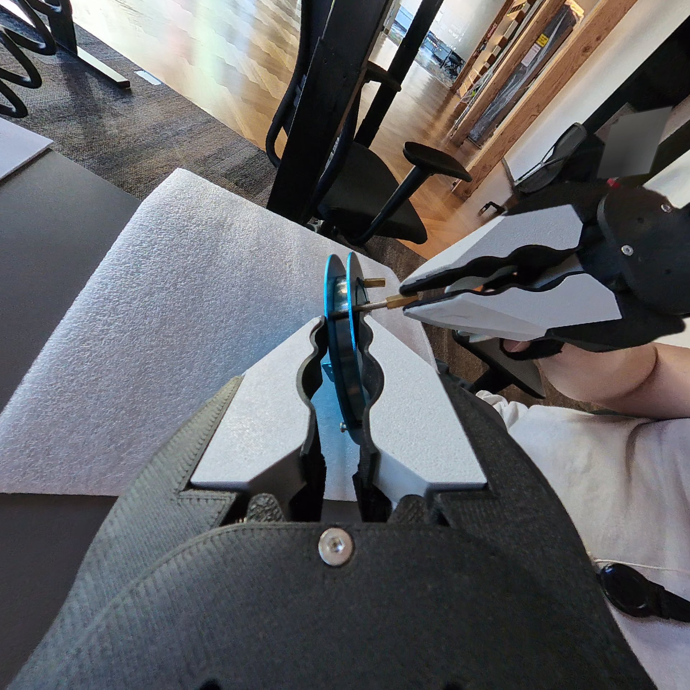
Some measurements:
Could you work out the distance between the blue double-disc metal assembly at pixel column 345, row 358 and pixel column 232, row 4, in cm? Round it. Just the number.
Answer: 472
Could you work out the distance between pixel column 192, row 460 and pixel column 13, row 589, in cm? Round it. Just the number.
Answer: 12
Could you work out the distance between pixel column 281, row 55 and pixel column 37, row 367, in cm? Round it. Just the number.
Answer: 400
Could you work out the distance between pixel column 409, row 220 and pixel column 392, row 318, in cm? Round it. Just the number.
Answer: 89
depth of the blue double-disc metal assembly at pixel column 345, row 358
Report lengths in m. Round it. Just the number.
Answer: 0.13
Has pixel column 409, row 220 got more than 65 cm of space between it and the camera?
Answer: Yes
